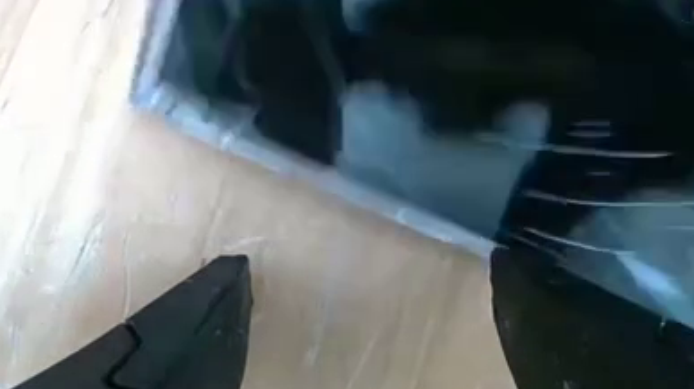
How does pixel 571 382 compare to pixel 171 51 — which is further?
pixel 171 51

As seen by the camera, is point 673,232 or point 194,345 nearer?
point 194,345

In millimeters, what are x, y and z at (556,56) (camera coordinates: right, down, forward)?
(41, -27, 114)

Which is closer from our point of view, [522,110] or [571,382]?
[571,382]

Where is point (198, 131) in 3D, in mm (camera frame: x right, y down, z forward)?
(-27, -11, 103)

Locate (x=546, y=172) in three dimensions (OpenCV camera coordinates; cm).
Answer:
(3.7, -0.4, 11.2)

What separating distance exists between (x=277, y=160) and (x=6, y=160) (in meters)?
0.048

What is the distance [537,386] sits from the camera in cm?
9.2

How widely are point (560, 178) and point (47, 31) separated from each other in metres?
0.099

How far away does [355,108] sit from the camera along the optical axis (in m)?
0.107

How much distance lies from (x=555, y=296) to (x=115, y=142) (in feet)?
0.251

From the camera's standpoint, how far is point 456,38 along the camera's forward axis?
111 millimetres

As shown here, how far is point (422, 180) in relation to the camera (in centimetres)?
10.8

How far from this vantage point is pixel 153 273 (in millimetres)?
100

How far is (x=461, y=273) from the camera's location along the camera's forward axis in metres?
0.108

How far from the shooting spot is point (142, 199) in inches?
3.98

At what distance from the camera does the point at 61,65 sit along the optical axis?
0.333 feet

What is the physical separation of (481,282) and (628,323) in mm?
35

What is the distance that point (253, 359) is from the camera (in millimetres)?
101

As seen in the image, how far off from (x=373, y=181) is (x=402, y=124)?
0.040 ft
